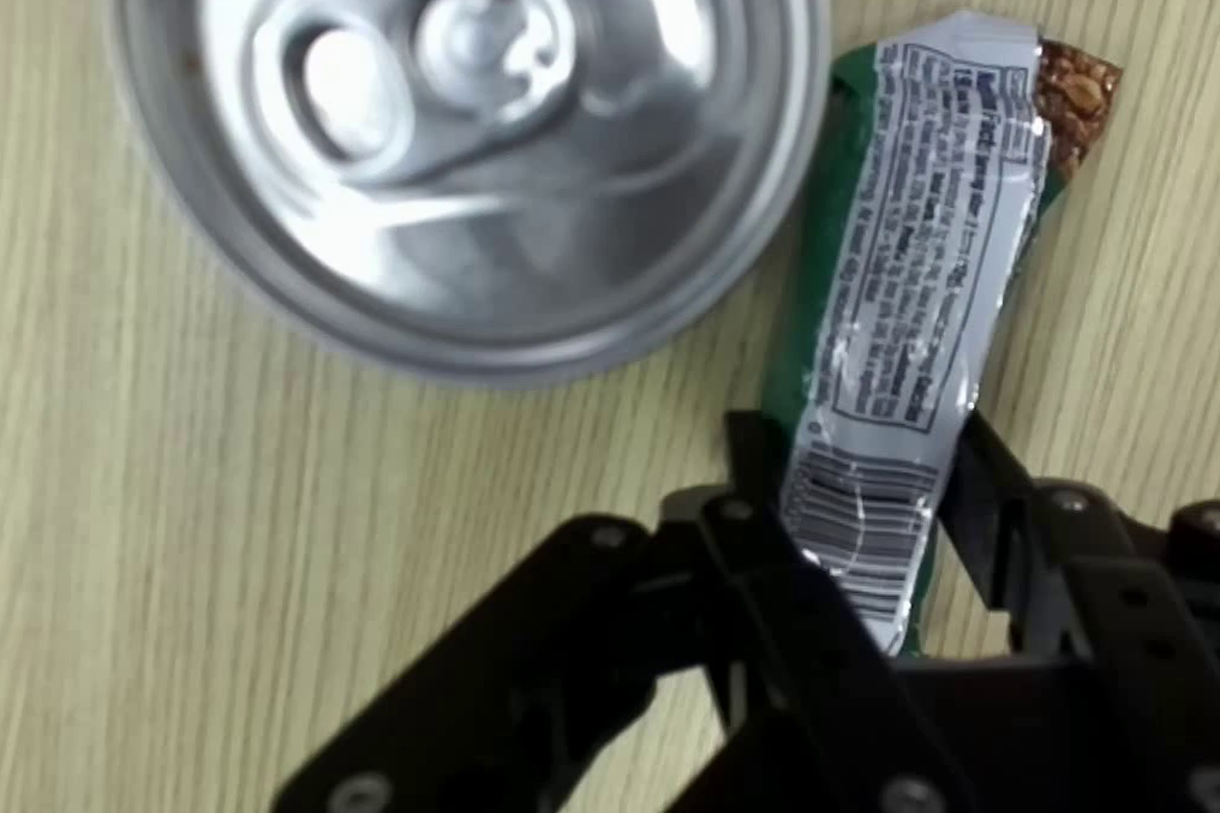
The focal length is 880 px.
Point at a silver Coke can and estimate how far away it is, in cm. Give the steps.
Location: (456, 223)
Opposite edges: (162, 167), (806, 167)
Size in pixels = 806 − 162 = 644 px
True size ≈ 5.1 cm
Depth = focal length × true size ÷ size in pixels = 880 × 5.1 ÷ 644 = 7.0 cm
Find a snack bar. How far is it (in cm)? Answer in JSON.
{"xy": [927, 235], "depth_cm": 14.2}
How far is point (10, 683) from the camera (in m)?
0.187
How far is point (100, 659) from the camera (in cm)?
18.7
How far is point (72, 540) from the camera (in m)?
0.181
